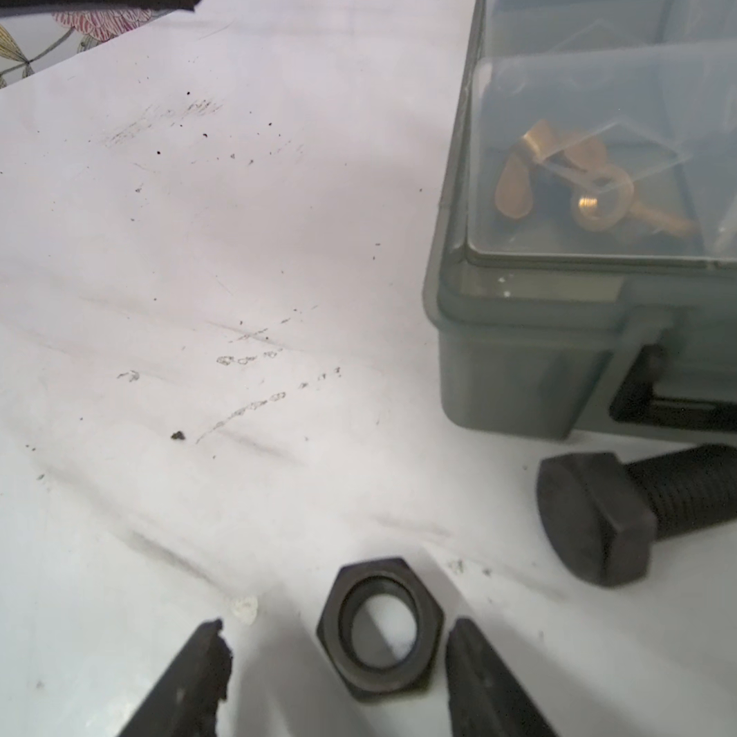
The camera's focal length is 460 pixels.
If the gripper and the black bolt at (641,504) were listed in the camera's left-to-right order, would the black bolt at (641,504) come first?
No.
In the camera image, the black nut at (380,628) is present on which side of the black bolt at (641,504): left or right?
Left.
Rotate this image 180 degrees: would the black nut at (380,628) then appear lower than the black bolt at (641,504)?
No.
